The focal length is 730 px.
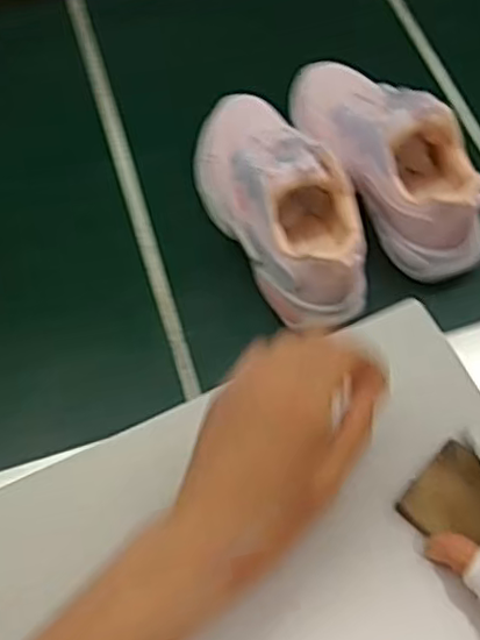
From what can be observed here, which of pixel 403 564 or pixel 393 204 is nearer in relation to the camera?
pixel 403 564

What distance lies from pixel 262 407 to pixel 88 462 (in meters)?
0.13

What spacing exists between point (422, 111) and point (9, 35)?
452mm

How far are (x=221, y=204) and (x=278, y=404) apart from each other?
0.29 m

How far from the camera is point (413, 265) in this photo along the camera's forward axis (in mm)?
574

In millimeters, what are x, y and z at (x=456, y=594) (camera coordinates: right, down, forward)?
(112, 142, 379)

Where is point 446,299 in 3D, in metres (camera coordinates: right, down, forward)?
(0.165, -0.017, 0.574)

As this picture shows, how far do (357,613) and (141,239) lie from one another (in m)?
0.34

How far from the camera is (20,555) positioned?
38.4cm

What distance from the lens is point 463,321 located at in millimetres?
549

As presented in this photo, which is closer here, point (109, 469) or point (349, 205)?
point (109, 469)

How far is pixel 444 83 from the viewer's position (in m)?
0.67

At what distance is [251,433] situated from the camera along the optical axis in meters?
0.32

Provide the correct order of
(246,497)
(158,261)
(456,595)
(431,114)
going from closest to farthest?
(246,497)
(456,595)
(431,114)
(158,261)

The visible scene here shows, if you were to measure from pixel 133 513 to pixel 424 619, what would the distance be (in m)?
0.16

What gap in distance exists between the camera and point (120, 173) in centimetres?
63.4

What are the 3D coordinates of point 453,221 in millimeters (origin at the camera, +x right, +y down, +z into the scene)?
(157, -72, 527)

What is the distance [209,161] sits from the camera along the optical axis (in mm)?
601

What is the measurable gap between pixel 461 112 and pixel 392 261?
180 millimetres

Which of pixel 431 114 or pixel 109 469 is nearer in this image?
pixel 109 469

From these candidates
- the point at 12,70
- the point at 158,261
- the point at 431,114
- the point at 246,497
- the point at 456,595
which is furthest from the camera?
the point at 12,70

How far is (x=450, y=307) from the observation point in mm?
565

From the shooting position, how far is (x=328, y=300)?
0.52 m
